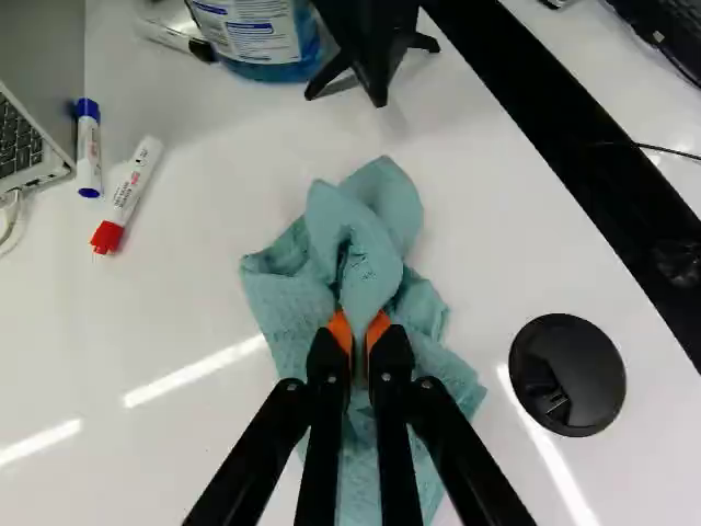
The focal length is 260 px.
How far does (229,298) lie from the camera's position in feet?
0.736

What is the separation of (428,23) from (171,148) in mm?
319

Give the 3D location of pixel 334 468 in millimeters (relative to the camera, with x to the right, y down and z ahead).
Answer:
(-9, 67, 90)

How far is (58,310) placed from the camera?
0.743 feet

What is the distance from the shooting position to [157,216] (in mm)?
246

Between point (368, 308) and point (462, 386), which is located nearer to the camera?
point (368, 308)

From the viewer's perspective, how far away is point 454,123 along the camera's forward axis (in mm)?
262

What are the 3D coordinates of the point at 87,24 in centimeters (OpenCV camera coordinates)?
(-36.0, -32.9, 31.9)

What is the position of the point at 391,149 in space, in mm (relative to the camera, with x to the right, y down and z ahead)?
(32, -122, 256)

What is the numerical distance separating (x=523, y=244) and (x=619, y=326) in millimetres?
98

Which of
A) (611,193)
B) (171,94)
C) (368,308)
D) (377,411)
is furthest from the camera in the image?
(171,94)

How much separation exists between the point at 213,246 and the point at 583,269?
12.76 inches

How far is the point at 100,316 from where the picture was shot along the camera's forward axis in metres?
0.224

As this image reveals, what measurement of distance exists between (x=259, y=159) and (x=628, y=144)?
1.184 ft

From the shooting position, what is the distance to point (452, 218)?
236mm

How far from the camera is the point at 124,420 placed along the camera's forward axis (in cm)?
20.3

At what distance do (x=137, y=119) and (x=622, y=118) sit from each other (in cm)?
50.1

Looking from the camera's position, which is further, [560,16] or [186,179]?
[560,16]

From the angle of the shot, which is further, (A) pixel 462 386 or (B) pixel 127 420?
(B) pixel 127 420

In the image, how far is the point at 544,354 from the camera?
202 millimetres

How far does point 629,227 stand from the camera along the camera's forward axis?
0.763ft

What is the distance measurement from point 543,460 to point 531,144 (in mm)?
273

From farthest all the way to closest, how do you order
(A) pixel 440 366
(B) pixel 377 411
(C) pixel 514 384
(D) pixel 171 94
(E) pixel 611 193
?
(D) pixel 171 94, (E) pixel 611 193, (C) pixel 514 384, (A) pixel 440 366, (B) pixel 377 411
